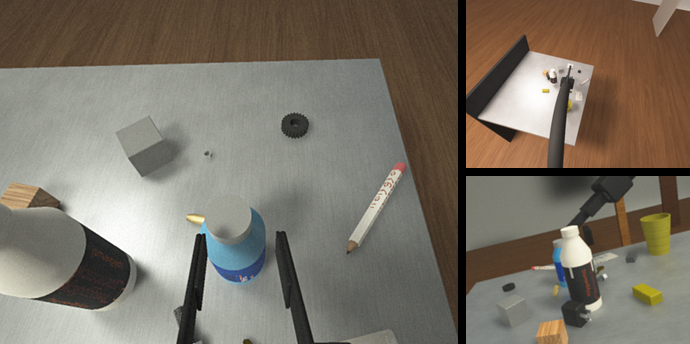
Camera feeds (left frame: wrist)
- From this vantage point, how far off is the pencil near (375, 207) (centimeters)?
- 27.1 cm.
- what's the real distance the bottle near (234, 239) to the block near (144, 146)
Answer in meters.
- 0.170 m.
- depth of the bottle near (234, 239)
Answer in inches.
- 6.8 in.
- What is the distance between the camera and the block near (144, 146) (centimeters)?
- 29.8 cm.
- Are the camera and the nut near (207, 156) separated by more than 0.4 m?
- Nope.
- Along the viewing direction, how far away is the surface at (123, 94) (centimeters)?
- 40.5 cm.
